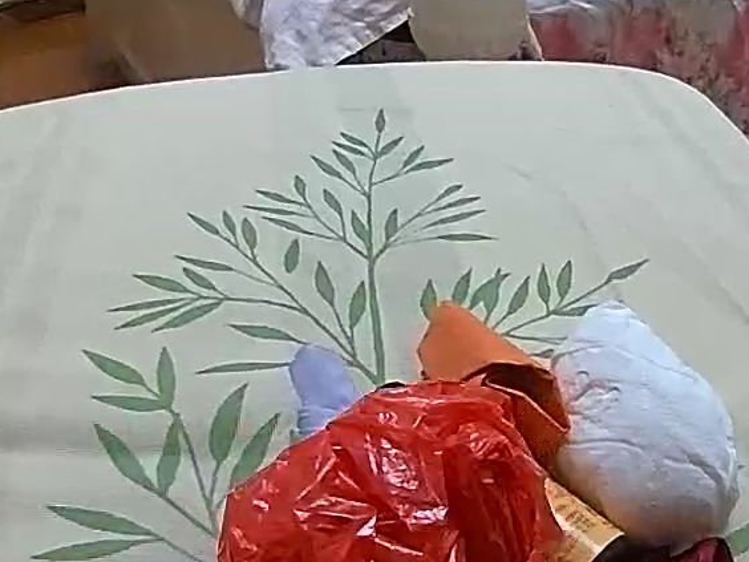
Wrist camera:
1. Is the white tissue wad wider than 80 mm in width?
nope
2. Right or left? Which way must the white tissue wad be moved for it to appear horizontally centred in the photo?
left
